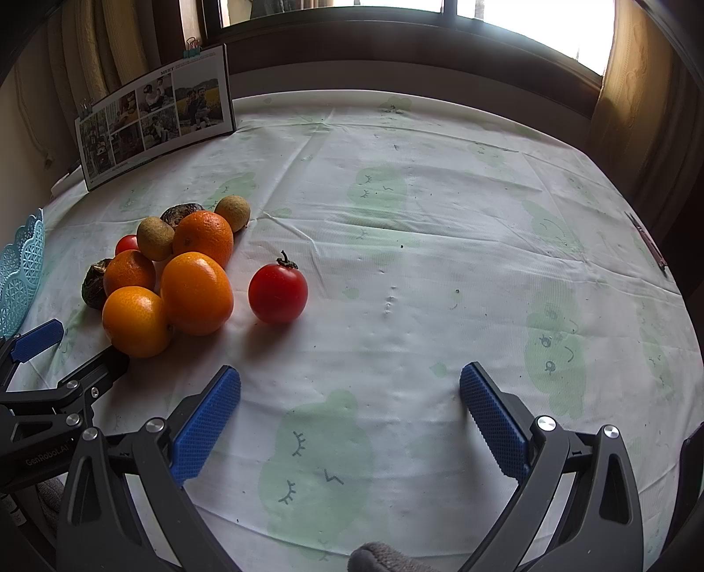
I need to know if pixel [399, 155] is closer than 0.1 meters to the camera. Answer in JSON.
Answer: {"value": false}
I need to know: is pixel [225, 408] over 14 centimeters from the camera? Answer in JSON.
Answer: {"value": false}
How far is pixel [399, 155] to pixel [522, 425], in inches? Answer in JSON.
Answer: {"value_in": 9.5}
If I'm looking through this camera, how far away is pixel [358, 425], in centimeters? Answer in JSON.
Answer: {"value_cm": 10.2}
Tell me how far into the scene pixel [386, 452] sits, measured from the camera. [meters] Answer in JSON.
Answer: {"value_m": 0.095}
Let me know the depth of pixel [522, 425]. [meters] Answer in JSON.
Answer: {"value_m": 0.065}
